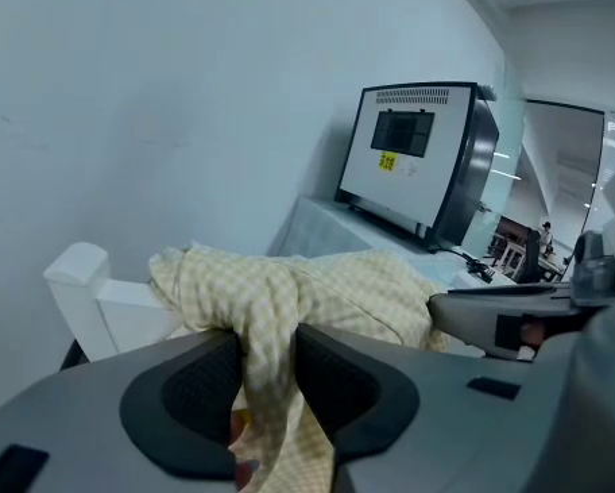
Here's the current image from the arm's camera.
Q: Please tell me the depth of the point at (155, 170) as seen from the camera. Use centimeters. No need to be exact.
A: 60cm.
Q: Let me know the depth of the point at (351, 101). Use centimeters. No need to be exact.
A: 79cm.
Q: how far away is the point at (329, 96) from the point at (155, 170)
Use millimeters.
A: 782mm.
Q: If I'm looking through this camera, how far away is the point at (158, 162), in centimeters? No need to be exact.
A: 59cm.
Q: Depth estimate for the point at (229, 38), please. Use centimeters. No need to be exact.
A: 49cm.
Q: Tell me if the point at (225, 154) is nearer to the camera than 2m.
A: Yes.
